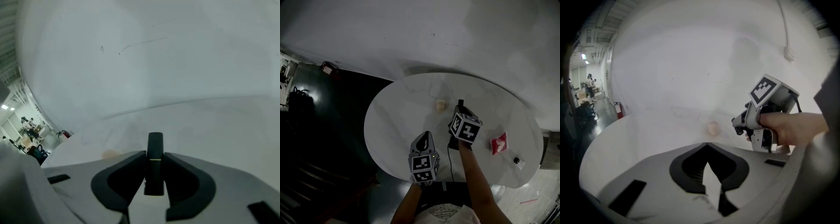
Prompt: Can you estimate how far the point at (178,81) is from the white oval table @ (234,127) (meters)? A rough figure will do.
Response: 0.17 m

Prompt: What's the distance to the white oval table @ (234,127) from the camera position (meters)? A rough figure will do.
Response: I'd estimate 0.11 m.

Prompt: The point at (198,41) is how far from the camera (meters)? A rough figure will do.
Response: 0.13 m from the camera.

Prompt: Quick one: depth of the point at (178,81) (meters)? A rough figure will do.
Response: About 0.21 m from the camera.

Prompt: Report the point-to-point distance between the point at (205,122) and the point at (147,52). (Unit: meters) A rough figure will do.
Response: Looks like 0.21 m.

